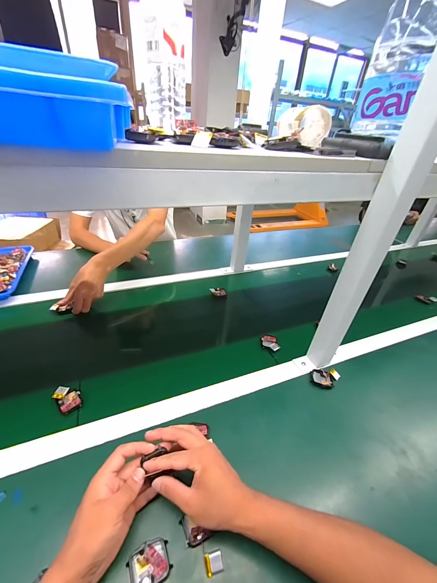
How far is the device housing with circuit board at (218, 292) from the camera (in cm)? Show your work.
Edge pixels: (210, 292), (227, 292)
Actual span: about 5.2 cm
Span in the image = 227 - 210 = 17 px
Focal length: about 250 px
Depth = focal length * actual span / span in the image = 250 * 5.2 / 17 = 76.5 cm
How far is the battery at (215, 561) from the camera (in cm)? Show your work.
Edge pixels: (211, 551), (216, 574)
Actual span: about 2.9 cm
Span in the image = sqrt((216 - 211)^2 + (574 - 551)^2) = 24 px
Depth = focal length * actual span / span in the image = 250 * 2.9 / 24 = 30.2 cm
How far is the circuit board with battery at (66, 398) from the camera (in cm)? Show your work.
Edge pixels: (51, 398), (81, 398)
Actual span: about 5.5 cm
Span in the image = 81 - 51 = 30 px
Depth = focal length * actual span / span in the image = 250 * 5.5 / 30 = 45.8 cm
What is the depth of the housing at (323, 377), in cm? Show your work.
Edge pixels: (309, 376), (340, 376)
Actual span: about 6.6 cm
Span in the image = 340 - 309 = 31 px
Depth = focal length * actual span / span in the image = 250 * 6.6 / 31 = 53.2 cm
